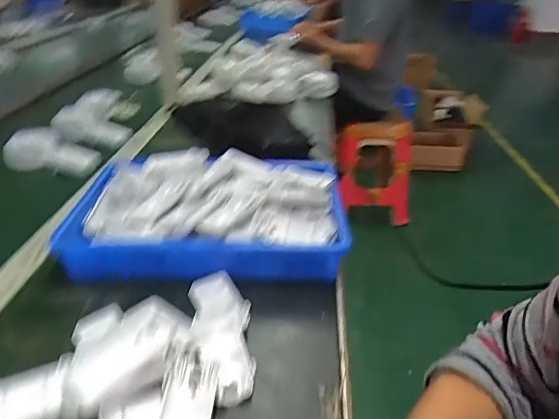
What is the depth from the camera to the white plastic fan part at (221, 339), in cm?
48.3
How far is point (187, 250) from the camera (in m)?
0.60
